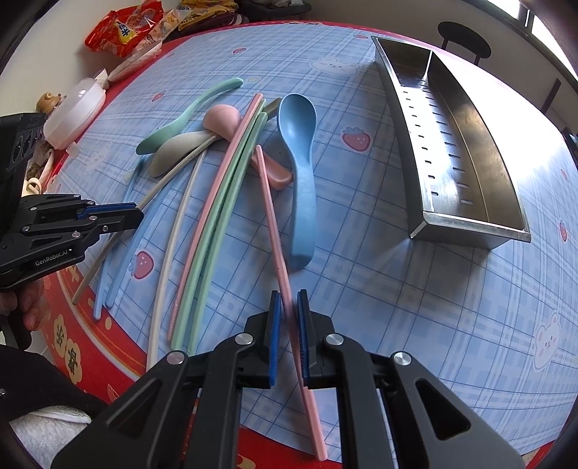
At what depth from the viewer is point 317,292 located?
13.3 centimetres

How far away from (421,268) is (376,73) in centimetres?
24.9

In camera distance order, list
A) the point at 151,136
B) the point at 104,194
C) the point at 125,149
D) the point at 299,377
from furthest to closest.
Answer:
the point at 125,149
the point at 104,194
the point at 151,136
the point at 299,377

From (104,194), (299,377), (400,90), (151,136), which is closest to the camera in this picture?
(299,377)

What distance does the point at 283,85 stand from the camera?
214mm

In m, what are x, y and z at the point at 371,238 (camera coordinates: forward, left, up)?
(0.140, -0.056, 0.001)

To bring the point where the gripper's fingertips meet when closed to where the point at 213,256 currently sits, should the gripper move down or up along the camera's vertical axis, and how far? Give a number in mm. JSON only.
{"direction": "up", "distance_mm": 26}

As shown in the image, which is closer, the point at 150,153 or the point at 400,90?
the point at 400,90

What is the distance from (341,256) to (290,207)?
49mm

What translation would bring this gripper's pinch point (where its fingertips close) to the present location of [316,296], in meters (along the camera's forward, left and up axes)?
(0.004, -0.017, 0.002)

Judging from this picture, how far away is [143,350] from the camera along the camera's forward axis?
5.20 inches

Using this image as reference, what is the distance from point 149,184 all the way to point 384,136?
0.231 m

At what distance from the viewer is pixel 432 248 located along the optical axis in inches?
5.16

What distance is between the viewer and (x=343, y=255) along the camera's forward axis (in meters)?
0.139

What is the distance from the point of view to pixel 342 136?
0.571 ft

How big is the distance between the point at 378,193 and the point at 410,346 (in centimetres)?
10.9

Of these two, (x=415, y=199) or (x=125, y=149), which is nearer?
(x=415, y=199)

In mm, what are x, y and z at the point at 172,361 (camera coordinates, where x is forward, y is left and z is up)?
(62, 41, -43)

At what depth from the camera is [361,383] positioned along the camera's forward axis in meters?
0.056

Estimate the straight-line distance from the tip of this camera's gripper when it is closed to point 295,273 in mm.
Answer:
19

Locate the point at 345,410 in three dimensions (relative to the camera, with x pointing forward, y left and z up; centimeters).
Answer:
(4.8, -1.7, -4.9)

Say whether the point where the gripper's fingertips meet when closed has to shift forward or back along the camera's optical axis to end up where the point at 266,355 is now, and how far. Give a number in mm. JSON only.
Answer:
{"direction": "back", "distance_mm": 55}

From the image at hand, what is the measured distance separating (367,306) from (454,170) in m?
0.143

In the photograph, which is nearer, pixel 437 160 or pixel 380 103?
pixel 437 160

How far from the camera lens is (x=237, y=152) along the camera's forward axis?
0.165m

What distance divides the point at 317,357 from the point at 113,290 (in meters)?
0.187

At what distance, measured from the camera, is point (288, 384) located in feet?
0.378
